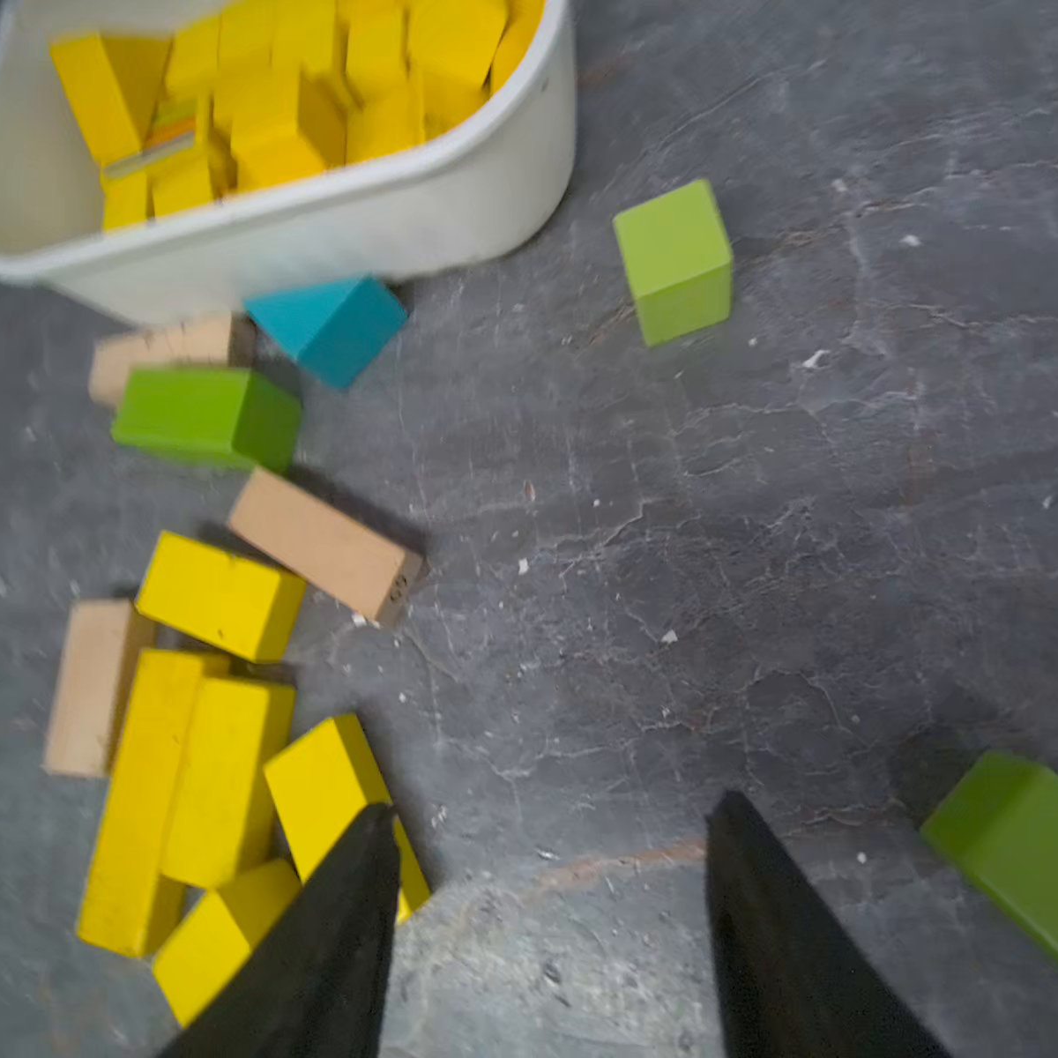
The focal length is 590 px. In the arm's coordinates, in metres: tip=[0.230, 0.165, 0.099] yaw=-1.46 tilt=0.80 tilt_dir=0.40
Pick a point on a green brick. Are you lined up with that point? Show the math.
Green brick: pixel (210, 416)
Spot straight below the gripper: (633, 783)
Offset right in the image ≈ -0.145 m
Offset up in the image ≈ 0.115 m
Image right, in the arm's axes = (cos(yaw), sin(yaw)) = (cos(-1.46), sin(-1.46)) = (0.111, -0.994)
Image up, in the arm's axes = (-sin(yaw), cos(yaw)) = (0.994, 0.111)
Move = offset right · image right + offset up · image up = -0.145 · (0.111, -0.994) + 0.115 · (0.994, 0.111) = (0.098, 0.157) m
New position = tip + move = (0.230, 0.165) + (0.098, 0.157) = (0.328, 0.322) m
Length of the move = √(0.098² + 0.157²) = 0.185 m
Lined up (within 0.02 m)? 0.185 ≥ 0.02, so no
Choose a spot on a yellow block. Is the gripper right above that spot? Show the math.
Yellow block: pixel (133, 901)
Spot straight below the gripper: (633, 783)
Offset right in the image ≈ -0.166 m
Offset up in the image ≈ -0.039 m
Image right, in the arm's axes = (cos(yaw), sin(yaw)) = (cos(-1.46), sin(-1.46)) = (0.111, -0.994)
Image up, in the arm's axes = (-sin(yaw), cos(yaw)) = (0.994, 0.111)
Move = offset right · image right + offset up · image up = -0.166 · (0.111, -0.994) + (-0.039) · (0.994, 0.111) = (-0.057, 0.161) m
New position = tip + move = (0.230, 0.165) + (-0.057, 0.161) = (0.173, 0.326) m
Length of the move = √((-0.057)² + 0.161²) = 0.171 m
Lined up (within 0.02 m)? 0.171 ≥ 0.02, so no
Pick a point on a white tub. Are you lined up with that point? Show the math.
White tub: pixel (421, 211)
Spot straight below the gripper: (633, 783)
Offset right in the image ≈ -0.054 m
Offset up in the image ≈ 0.163 m
Image right, in the arm's axes = (cos(yaw), sin(yaw)) = (cos(-1.46), sin(-1.46)) = (0.111, -0.994)
Image up, in the arm's axes = (-sin(yaw), cos(yaw)) = (0.994, 0.111)
Move = offset right · image right + offset up · image up = -0.054 · (0.111, -0.994) + 0.163 · (0.994, 0.111) = (0.156, 0.072) m
New position = tip + move = (0.230, 0.165) + (0.156, 0.072) = (0.386, 0.237) m
Length of the move = √(0.156² + 0.072²) = 0.172 m
Lined up (within 0.02 m)? 0.172 ≥ 0.02, so no
